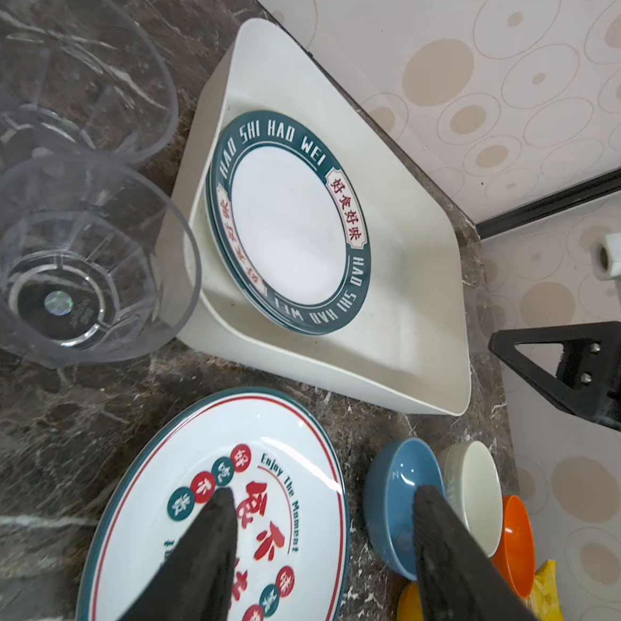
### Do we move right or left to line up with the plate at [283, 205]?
left

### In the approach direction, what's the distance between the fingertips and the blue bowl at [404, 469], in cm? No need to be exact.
~21 cm

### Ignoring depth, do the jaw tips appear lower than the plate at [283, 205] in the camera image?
yes

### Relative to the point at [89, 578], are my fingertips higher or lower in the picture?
higher

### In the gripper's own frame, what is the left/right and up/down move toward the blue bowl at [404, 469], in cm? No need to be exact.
9 cm to the right / 24 cm down

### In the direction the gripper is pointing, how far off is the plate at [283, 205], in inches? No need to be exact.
~11 in

